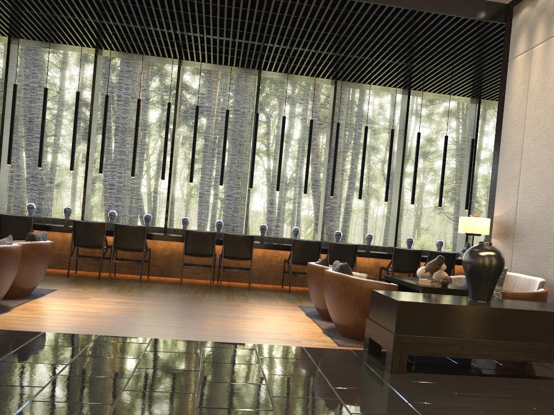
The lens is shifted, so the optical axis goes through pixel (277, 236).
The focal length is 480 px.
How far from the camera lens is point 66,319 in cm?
419

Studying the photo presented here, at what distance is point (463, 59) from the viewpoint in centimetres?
769

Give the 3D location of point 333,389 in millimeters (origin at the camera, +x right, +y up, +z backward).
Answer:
(344, -938, -2913)

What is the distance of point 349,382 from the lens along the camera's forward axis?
3.07 metres

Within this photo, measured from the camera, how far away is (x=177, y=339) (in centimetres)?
384

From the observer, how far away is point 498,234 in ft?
20.1

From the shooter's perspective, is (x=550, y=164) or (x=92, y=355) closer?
(x=92, y=355)

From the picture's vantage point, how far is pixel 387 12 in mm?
6454

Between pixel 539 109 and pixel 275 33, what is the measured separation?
407cm

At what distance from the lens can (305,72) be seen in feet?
29.6

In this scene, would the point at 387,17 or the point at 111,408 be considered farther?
the point at 387,17

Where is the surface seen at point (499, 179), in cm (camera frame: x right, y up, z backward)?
(288, 73, -621)

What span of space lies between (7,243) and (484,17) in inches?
246

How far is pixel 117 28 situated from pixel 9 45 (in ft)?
7.53

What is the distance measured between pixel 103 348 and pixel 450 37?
6439mm

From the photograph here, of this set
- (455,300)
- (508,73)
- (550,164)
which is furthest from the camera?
(508,73)

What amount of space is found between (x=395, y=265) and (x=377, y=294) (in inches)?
154

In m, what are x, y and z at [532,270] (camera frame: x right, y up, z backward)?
(2.89, -0.39, -5.41)

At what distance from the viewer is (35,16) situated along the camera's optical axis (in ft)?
24.8

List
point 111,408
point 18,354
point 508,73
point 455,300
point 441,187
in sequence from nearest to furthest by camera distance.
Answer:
point 111,408 → point 18,354 → point 455,300 → point 508,73 → point 441,187

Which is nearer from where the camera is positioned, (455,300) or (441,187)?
(455,300)

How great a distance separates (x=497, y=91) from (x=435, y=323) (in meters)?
7.39

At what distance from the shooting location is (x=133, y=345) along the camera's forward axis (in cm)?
352
